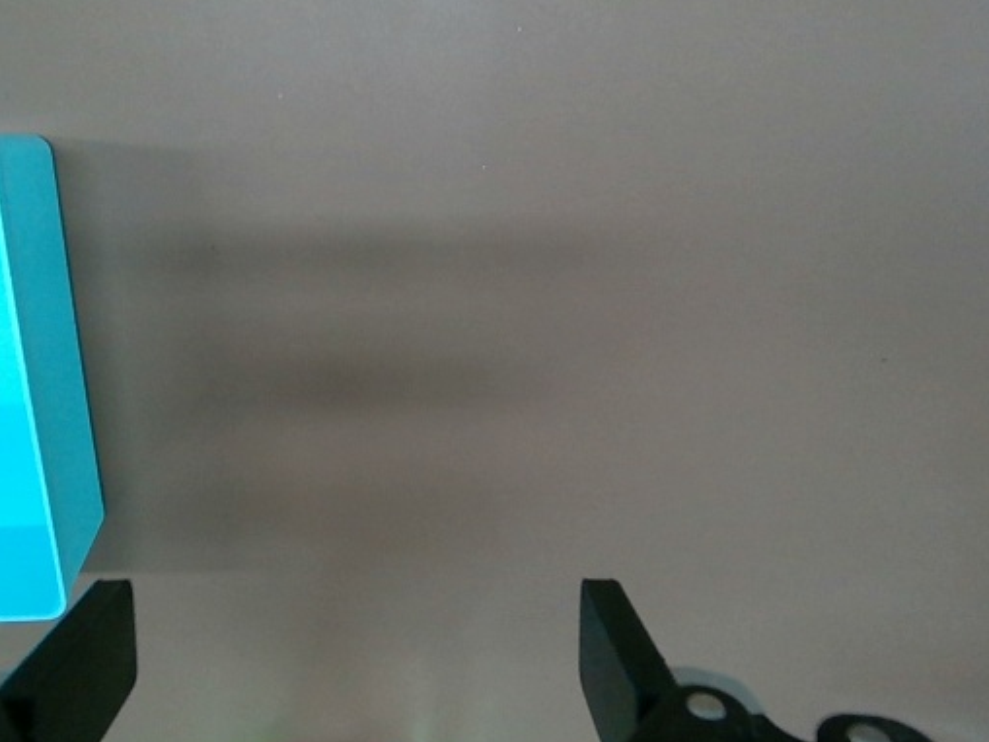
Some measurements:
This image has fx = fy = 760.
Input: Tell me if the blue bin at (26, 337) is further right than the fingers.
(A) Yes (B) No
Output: B
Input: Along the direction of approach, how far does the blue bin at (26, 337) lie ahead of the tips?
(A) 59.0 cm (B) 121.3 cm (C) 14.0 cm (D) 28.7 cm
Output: D
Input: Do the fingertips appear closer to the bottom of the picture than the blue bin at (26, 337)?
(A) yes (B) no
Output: A
